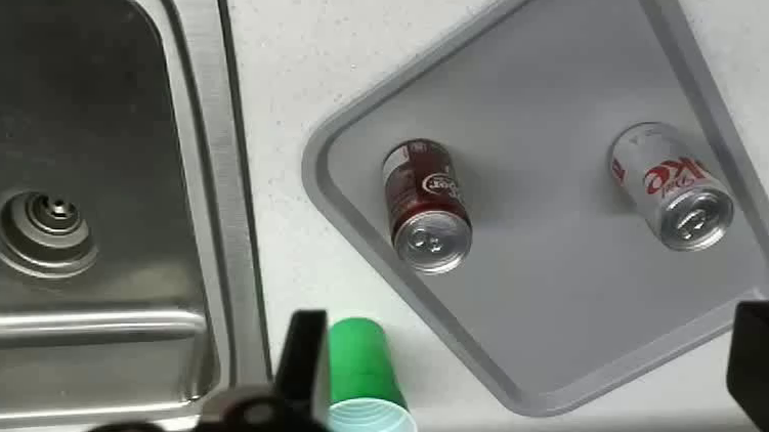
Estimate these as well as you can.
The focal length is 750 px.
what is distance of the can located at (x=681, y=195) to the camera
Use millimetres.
517
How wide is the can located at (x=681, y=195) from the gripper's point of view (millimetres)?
54
